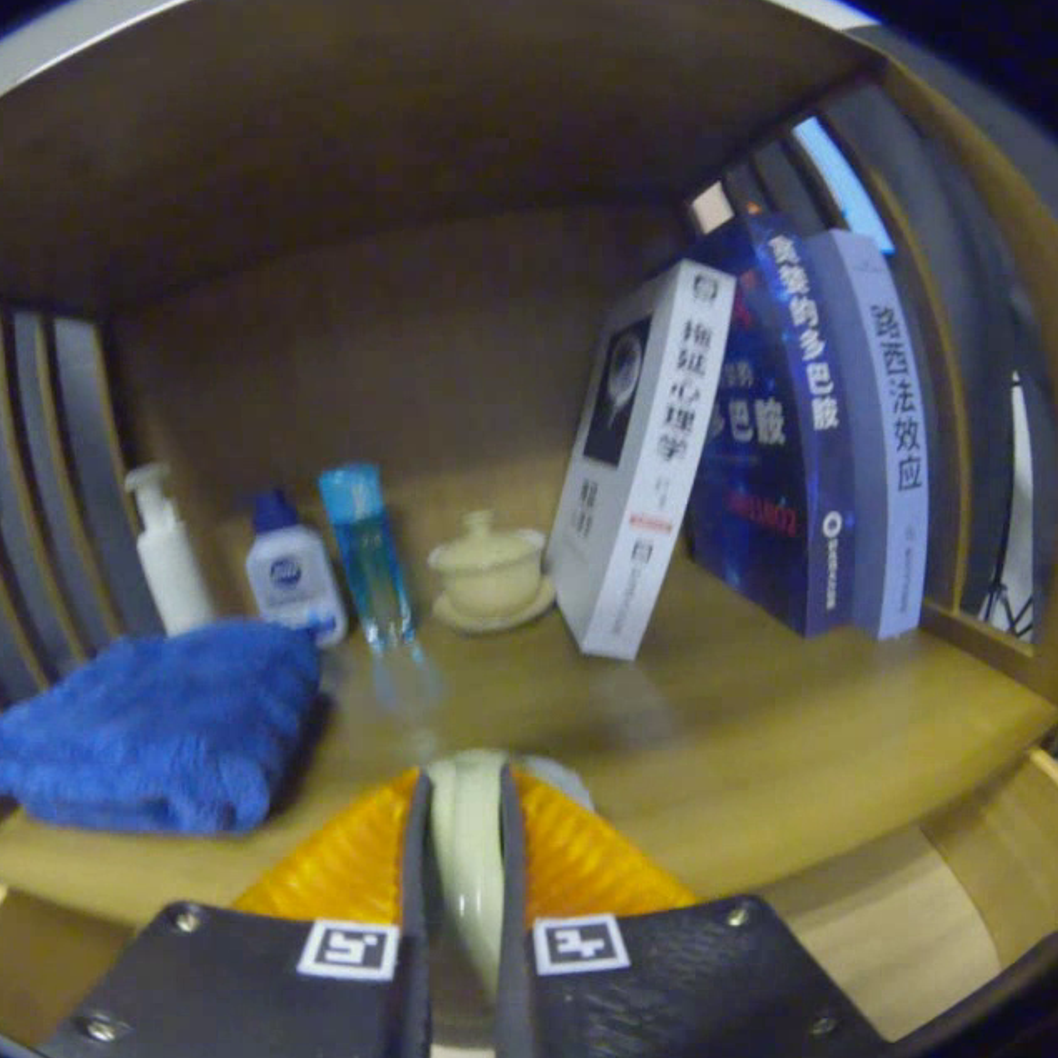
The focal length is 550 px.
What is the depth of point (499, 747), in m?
0.24
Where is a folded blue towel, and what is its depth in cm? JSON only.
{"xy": [148, 731], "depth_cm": 18.6}
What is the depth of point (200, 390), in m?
0.41
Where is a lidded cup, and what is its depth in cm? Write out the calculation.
Pixel: (489, 573)
Edge pixels: (432, 580), (542, 563)
Apparent span = √((542 - 432)² + (580 - 563)²) = 111 px
Actual span ≈ 7.4 cm
Depth = focal length · actual span / apparent span = 550 · 7.4 / 111 = 36.7 cm
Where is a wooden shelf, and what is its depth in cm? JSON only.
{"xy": [805, 734], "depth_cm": 19.5}
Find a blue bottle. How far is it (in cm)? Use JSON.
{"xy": [368, 556], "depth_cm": 36.8}
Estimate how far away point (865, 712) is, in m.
0.19
